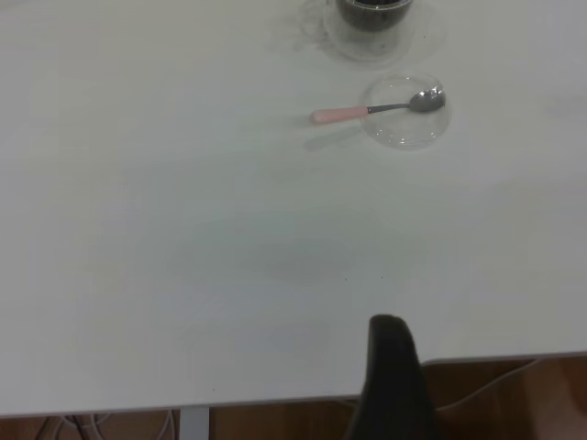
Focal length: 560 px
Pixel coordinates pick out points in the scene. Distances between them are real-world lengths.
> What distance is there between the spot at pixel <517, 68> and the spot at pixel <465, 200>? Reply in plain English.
Going straight from the spot at pixel <517, 68> to the spot at pixel <465, 200> covers 16.9 centimeters.
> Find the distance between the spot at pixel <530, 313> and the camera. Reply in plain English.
The estimated depth of the spot at pixel <530, 313> from the camera is 47.8 centimeters.
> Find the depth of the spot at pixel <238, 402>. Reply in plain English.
Measured from the camera, the spot at pixel <238, 402> is 45.2 centimeters away.
